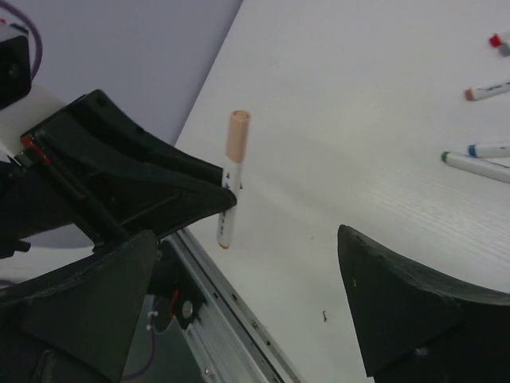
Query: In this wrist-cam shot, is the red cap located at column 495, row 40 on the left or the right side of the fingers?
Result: Right
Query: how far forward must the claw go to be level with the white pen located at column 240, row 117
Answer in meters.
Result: Approx. 0.076 meters
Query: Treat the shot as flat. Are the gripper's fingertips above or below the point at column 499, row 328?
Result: Above
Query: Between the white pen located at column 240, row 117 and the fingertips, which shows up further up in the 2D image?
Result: The white pen located at column 240, row 117
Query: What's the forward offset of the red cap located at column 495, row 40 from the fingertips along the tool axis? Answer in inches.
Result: Approx. 8.5 inches
